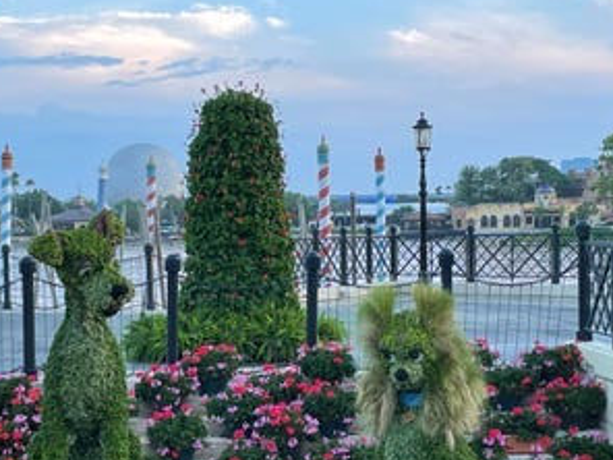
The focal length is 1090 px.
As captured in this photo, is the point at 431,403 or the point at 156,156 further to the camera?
the point at 156,156

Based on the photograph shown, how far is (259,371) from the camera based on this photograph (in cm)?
1075

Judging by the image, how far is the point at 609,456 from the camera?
8789mm

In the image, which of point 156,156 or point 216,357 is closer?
point 216,357

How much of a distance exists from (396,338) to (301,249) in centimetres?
2022

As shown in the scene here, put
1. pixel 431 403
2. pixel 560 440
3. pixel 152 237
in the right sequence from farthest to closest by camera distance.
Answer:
pixel 152 237 → pixel 560 440 → pixel 431 403

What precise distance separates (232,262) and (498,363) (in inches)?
123

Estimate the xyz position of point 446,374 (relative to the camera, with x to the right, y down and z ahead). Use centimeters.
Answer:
(92, 95, 716)

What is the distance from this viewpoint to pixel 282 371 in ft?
33.2

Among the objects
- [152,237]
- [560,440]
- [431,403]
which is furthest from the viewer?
[152,237]

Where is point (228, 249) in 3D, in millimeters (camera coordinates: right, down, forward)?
(-852, 219, 11957)

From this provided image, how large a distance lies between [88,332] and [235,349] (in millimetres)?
3927

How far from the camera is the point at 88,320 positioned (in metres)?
7.24

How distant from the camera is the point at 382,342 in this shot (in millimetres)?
7118

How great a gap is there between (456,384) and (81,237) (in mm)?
2637

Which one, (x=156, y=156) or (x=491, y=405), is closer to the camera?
(x=491, y=405)

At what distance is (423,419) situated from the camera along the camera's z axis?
7.19 meters

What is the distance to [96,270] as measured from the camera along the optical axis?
23.8ft

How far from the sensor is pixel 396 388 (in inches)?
282

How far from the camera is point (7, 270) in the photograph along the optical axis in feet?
67.7

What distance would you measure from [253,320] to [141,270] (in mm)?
13569

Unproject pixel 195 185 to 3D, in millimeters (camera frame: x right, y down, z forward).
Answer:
(-1234, -491, 12171)

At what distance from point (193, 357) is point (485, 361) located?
112 inches
